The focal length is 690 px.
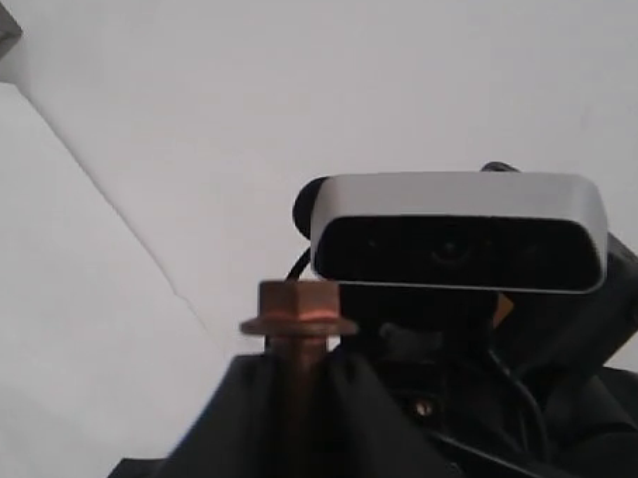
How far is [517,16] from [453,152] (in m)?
0.140

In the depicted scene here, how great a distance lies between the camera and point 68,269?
2.077 feet

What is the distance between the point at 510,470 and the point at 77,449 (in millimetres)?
410

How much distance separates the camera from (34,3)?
30.20 inches

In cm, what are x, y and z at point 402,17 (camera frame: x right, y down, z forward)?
(8.2, -21.8, 68.3)

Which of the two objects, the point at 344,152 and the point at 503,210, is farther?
the point at 344,152

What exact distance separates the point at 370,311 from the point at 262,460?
0.117 m

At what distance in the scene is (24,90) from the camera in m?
0.787

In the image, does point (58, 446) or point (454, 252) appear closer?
point (454, 252)

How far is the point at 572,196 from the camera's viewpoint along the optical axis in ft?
0.556

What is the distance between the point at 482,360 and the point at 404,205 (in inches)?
2.29

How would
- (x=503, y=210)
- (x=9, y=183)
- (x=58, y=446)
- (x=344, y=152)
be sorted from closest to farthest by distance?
(x=503, y=210), (x=58, y=446), (x=9, y=183), (x=344, y=152)

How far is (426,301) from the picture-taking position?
0.661ft

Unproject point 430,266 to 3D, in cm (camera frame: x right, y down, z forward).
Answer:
(2.9, 0.7, 18.2)

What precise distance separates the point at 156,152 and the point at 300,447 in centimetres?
69.1

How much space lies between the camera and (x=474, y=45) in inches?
26.56

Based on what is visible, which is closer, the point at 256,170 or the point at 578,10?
the point at 578,10

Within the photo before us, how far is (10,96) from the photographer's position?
0.755 m

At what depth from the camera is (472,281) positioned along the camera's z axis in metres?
0.182

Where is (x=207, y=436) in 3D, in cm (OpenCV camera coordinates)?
(-1.4, 2.5, 8.8)

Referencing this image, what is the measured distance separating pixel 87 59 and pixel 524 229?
0.698m

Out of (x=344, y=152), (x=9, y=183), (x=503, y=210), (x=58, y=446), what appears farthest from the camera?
(x=344, y=152)

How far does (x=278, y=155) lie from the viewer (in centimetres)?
73.4
